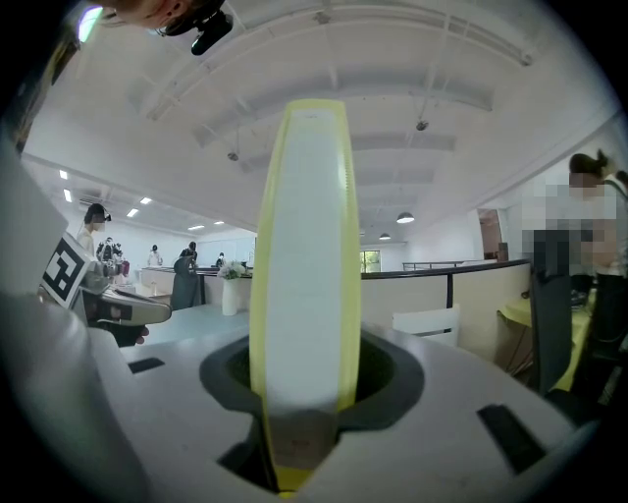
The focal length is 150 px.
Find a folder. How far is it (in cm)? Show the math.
Position in the image: (302, 246)
Endpoints: (251, 295), (360, 295)
Apparent span = 360 - 251 = 109 px
Real span: about 4.7 cm
Depth = focal length * real span / apparent span = 150 * 4.7 / 109 = 6.5 cm
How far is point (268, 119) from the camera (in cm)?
202.0
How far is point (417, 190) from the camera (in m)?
3.96
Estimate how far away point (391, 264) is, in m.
5.77
